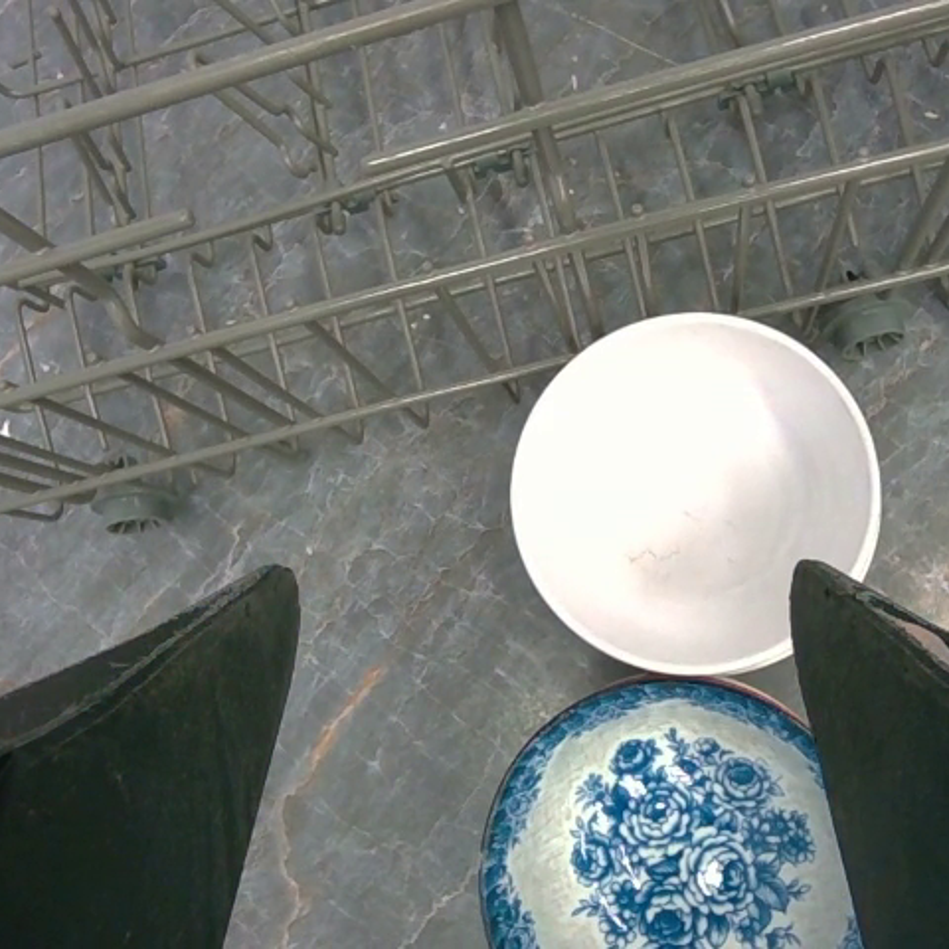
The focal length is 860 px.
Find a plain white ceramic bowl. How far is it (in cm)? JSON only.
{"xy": [696, 479], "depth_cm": 30.1}
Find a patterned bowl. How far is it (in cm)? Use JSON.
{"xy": [657, 829], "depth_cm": 29.5}
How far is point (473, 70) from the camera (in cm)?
42.8
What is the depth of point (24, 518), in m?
0.425
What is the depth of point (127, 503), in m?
0.374
